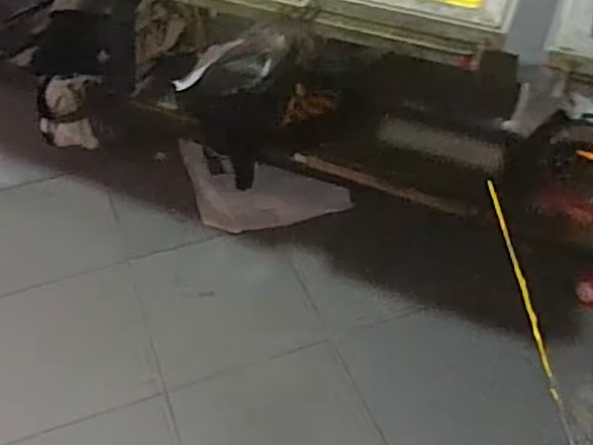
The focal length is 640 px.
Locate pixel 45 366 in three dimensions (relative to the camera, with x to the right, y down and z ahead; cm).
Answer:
(-59.7, 34.1, 152.2)

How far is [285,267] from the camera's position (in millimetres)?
1655

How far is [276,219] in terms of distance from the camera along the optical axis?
1824 millimetres

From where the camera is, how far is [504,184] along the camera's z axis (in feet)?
5.472

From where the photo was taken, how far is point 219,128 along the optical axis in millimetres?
1780

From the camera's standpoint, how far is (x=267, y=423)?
4.644ft

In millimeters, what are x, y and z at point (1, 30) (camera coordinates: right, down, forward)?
(-844, -546, 1748)

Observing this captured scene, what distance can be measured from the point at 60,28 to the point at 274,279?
93.2 centimetres

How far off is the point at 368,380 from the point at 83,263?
32.55 inches

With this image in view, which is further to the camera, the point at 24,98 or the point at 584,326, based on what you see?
the point at 24,98

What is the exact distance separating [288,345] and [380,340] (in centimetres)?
21.7

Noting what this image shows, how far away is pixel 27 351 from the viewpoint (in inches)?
59.94

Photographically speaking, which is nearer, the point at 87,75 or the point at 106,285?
the point at 106,285

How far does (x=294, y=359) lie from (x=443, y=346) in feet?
1.126

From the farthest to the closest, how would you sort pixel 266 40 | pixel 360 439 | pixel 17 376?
1. pixel 266 40
2. pixel 17 376
3. pixel 360 439

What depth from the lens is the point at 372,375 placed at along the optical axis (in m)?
1.509

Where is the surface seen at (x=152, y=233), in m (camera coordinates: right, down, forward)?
(-0.420, 0.029, 1.846)

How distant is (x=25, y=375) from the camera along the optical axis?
4.925 ft

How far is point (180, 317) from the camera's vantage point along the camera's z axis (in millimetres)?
1613

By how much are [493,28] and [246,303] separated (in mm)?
1032

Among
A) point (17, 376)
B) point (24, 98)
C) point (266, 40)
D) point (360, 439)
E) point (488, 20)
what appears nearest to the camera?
point (488, 20)

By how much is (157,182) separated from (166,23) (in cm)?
47.4

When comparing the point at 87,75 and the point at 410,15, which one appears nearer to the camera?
the point at 410,15
